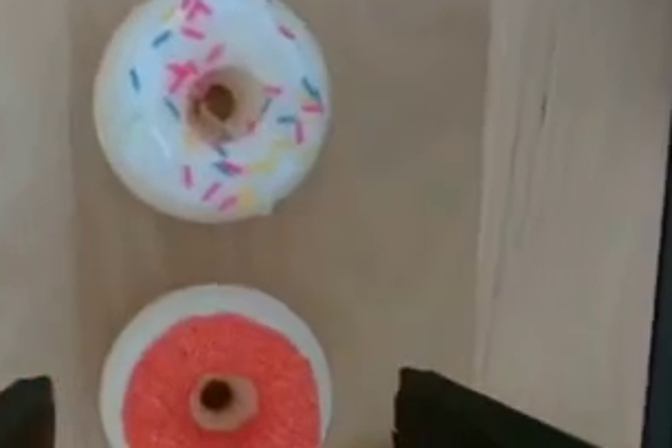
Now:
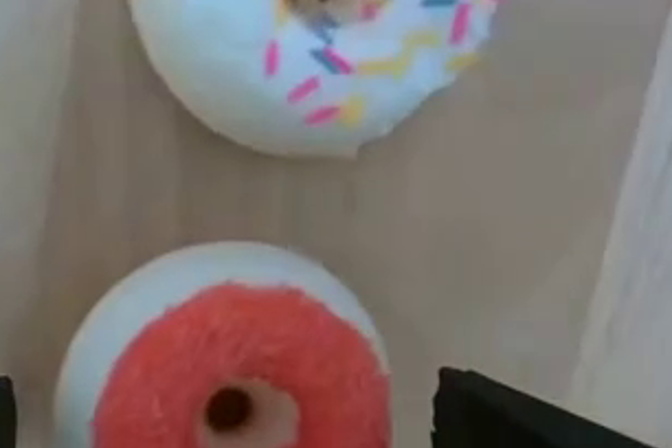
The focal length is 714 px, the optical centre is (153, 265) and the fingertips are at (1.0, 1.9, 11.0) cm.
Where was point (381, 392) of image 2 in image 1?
[305, 370]
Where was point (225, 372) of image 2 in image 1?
[198, 374]
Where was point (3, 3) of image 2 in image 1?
[25, 163]
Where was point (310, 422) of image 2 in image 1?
[264, 397]
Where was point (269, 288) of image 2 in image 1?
[215, 316]
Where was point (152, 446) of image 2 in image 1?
[160, 426]
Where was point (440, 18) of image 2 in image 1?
[288, 130]
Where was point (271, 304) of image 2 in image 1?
[218, 326]
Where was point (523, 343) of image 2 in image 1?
[430, 321]
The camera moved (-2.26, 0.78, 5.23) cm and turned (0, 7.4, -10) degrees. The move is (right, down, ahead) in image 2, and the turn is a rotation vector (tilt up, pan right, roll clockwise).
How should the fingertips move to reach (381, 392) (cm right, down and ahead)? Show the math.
In image 1: (305, 370)
Lens distortion: small
Corrected for the turn = (305, 370) rotated by (0, -7.4, 10) degrees = (191, 385)
Parallax in x = 191 - 381 = -190 px
Pixels from centre = 191 - 153 = 38 px
Depth = (focal length × move right - pixels from centre × move ahead) / parallax = (714 × (-2.26) - 38 × 5.23) / (-190) = (-1613.64 - 198.74) / (-190) = -1812.38 / (-190) = 9.5 cm
Right of the camera = (x - centre x) × depth / focal length = (381 - 153) × 9.5 / 714 = 3.0 cm
Down from the camera = (y - centre y) × depth / focal length = (392 - 265) × 9.5 / 714 = 1.7 cm
Offset = (right, down, depth) - fingertips = (3.0, 1.7, 9.5) - (1.0, 1.9, 11.0) = (2.0, -0.2, -1.5) cm
Between the fingers? maybe
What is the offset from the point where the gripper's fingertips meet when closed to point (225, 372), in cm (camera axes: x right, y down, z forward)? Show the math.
In image 1: (198, 374)
Lens distortion: small
Corrected for the turn = (198, 374) rotated by (0, -7.4, 10) degrees = (86, 372)
Parallax in x = 86 - 225 = -139 px
Pixels from centre = 86 - 153 = -67 px
Depth = (focal length × move right - pixels from centre × move ahead) / parallax = (714 × (-2.26) - (-67) × 5.23) / (-139) = (-1613.64 - (-350.41)) / (-139) = -1263.23 / (-139) = 9.1 cm
Right of the camera = (x - centre x) × depth / focal length = (225 - 153) × 9.1 / 714 = 0.9 cm
Down from the camera = (y - centre y) × depth / focal length = (372 - 265) × 9.1 / 714 = 1.4 cm
Offset = (right, down, depth) - fingertips = (0.9, 1.4, 9.1) - (1.0, 1.9, 11.0) = (-0.1, -0.5, -1.9) cm
Between the fingers? maybe
